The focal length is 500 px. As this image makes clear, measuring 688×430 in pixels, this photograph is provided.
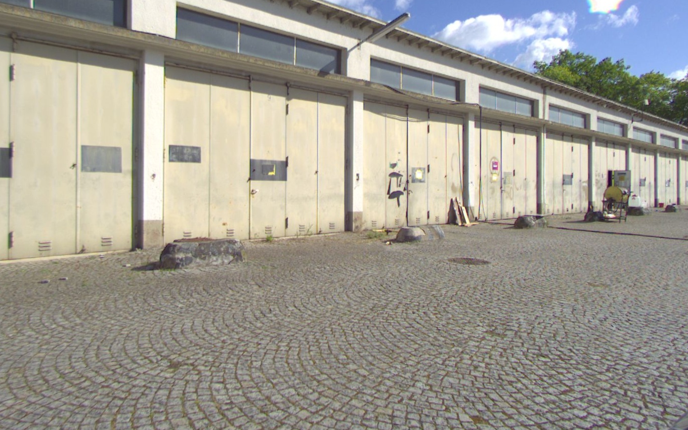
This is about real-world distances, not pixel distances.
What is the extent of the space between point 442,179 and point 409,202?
1.92 m

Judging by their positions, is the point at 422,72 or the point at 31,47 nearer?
the point at 31,47

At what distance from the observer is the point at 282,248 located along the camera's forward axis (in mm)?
10112

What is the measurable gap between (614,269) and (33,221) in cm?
968

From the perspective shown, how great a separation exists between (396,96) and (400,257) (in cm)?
678

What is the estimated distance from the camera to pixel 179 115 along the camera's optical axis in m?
9.81

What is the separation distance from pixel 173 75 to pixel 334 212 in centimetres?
550

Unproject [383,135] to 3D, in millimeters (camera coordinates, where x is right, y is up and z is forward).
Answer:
(1118, 2221, 14669)

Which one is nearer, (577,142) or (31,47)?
(31,47)

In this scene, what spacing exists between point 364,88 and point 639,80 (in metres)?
48.7

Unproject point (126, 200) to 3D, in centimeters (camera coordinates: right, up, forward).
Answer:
(-412, 25, 910)

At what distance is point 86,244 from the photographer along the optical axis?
8.57 metres

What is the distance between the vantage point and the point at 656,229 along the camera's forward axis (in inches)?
668

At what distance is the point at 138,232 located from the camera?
9314 millimetres

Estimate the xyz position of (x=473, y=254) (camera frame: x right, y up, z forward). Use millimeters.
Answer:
(2401, -709, 9941)

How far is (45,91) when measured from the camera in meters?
7.89

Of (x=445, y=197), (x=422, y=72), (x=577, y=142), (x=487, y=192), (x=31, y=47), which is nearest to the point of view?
(x=31, y=47)

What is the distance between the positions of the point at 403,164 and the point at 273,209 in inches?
206

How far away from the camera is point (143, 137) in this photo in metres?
9.15

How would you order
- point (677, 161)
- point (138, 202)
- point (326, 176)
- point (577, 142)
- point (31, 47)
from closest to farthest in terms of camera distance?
point (31, 47), point (138, 202), point (326, 176), point (577, 142), point (677, 161)

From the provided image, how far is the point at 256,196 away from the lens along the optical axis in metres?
11.4

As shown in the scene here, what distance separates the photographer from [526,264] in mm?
9098

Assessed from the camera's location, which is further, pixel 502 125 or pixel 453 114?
pixel 502 125
